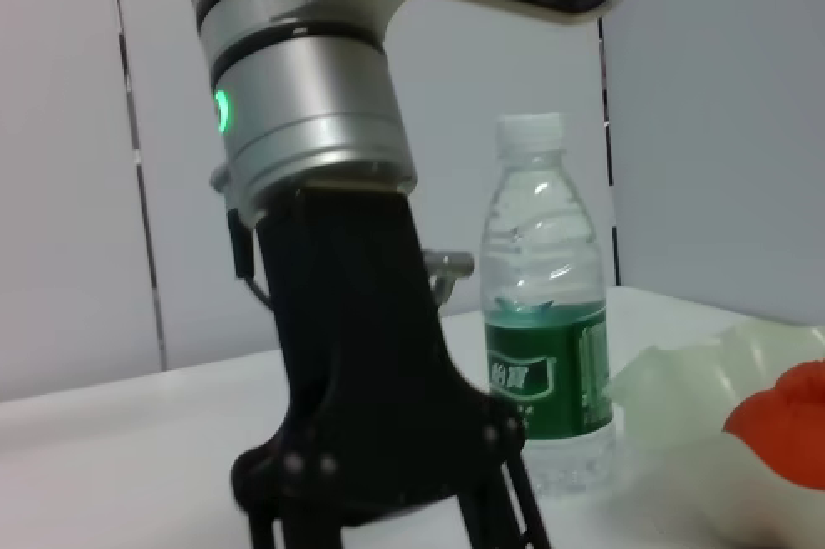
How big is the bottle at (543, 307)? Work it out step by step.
Physical span ≈ 17.7 cm
Edge pixels: (530, 116), (557, 492)
Apparent span = √((557 - 530)² + (492 - 116)²) = 377 px
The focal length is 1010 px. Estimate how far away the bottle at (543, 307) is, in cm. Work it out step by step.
Distance = focal length × physical span / apparent span = 1010 × 17.7 / 377 = 47.4 cm
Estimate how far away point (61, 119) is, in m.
0.75
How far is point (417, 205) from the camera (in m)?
0.87
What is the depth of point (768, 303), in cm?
78.7
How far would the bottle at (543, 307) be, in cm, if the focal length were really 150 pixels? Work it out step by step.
Distance = focal length × physical span / apparent span = 150 × 17.7 / 377 = 7.0 cm
